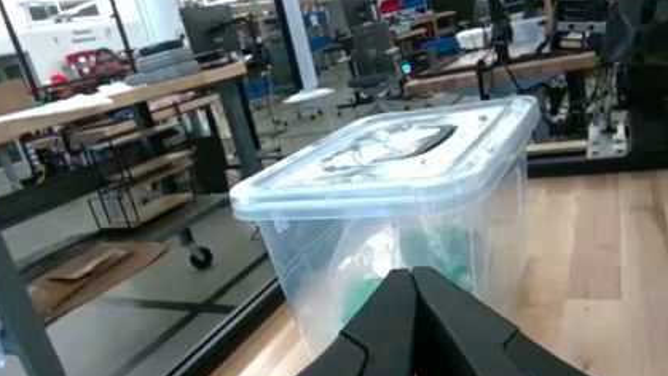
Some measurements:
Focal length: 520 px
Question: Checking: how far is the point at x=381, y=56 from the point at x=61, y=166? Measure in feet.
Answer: 7.5 feet.

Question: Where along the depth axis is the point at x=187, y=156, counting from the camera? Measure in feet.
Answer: 9.6 feet.

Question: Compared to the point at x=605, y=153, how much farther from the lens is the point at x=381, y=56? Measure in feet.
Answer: 10.5 feet.

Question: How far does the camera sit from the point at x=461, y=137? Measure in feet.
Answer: 1.3 feet.

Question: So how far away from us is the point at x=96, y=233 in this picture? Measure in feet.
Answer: 8.1 feet.

